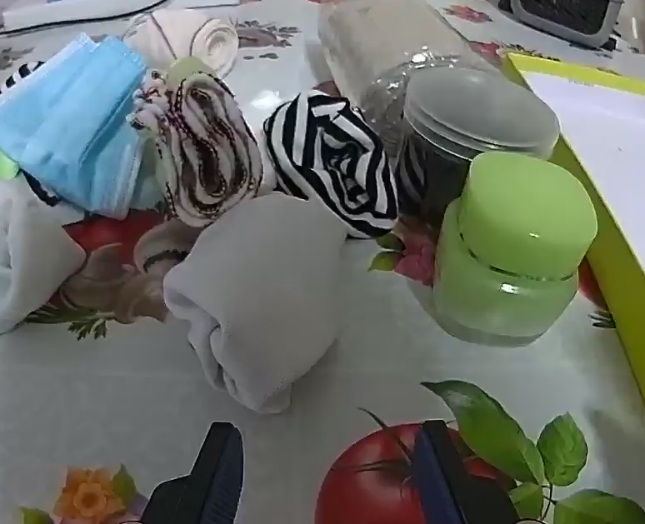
### Of the two, the surface at (612, 473) and the surface at (405, 301), which one is farther back?
The surface at (405, 301)

### distance the surface at (511, 11) and the surface at (612, 473)
Roughly is fine.
About 21 inches

### Which is nearer to the camera, would you say: the surface at (264, 482) or the surface at (511, 11)?
The surface at (264, 482)

### how far away is the surface at (627, 462) from the camera in this shot
Roughly is fine.
About 6 inches

### The surface at (197, 257) closer than 8 inches to the lens?
Yes

### Guess how far the surface at (306, 469) is from the lens. Roughly is fine.
About 6 inches

### In the actual world, the surface at (197, 257) is how far from the surface at (264, 482)? Roughly is fine.
About 3 inches

### Find the real distance, not the image one, between the surface at (306, 469) and the surface at (627, 462). Roughly is fine.
About 5 inches

